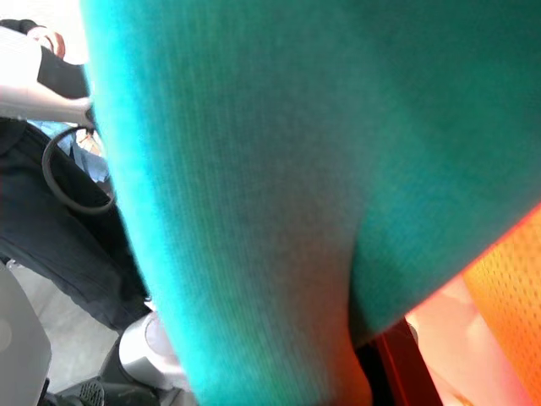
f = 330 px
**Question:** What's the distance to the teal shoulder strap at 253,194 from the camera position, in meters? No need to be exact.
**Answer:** 0.05 meters

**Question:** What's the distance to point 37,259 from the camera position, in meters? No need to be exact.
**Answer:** 0.63 meters

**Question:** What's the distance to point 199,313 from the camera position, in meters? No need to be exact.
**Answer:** 0.05 meters

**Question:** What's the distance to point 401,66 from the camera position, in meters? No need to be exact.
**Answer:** 0.05 meters

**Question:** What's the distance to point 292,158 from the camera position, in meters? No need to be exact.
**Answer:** 0.05 meters

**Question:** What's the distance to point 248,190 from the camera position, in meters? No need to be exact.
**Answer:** 0.05 meters

